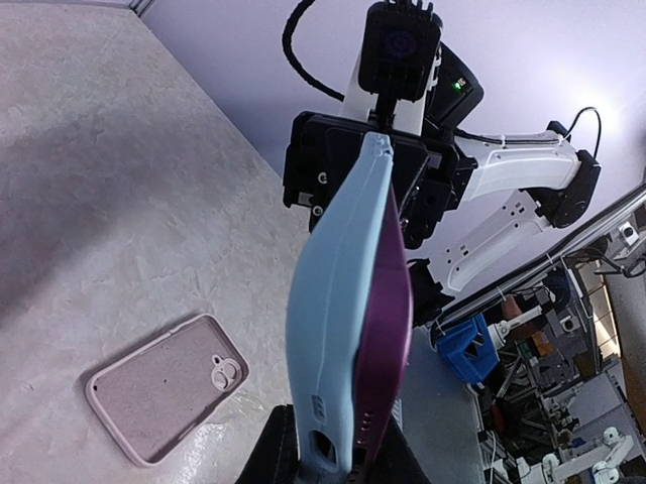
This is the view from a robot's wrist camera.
The depth at the spot at (128,164) is 342 millimetres.
In this photo, of the spot at (187,347) and the purple phone at (389,303), the more distant one is the spot at (187,347).
The camera's distance to the spot at (50,385) comes out to 170 millimetres.
Judging by eye, the light blue phone case at (333,303) is 58 millimetres from the camera.
Of the pair the spot at (187,258) and the spot at (424,389), the one farther out is the spot at (424,389).
